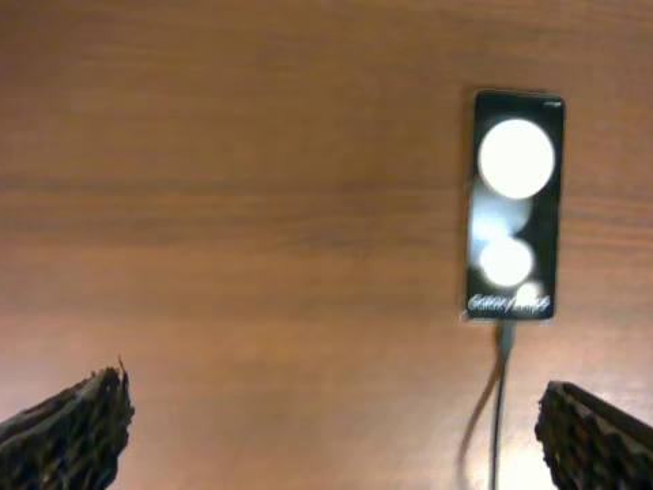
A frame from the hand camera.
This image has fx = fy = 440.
Measure the straight-line distance from the surface at x=110, y=187 to the surface at x=449, y=415. In mm, please. Answer in a sentence.
Answer: They're about 284 mm apart.
How far from the camera would you say the surface at x=176, y=22 is, in mm? Answer in a sentence.
Answer: The surface at x=176, y=22 sits about 298 mm away.
Please report the distance between the lens and the surface at x=387, y=460. In mm, please. Answer in a sentence.
Answer: It's roughly 314 mm from the lens.
what is distance of the surface at x=449, y=415 to the camera
In mm, please. Tell me briefly.
Answer: About 318 mm from the camera.
If I'm looking through this camera, how far away is the surface at x=110, y=187, in mm? Answer in a sentence.
Answer: Its depth is about 296 mm.
Give the depth of the surface at x=450, y=123 relative to the camera. In mm, please. Tell me briefly.
Answer: Roughly 315 mm.
How far is the surface at x=450, y=123 from the surface at x=387, y=460, in mm? Tell me briefly.
Answer: Best guess: 247 mm.
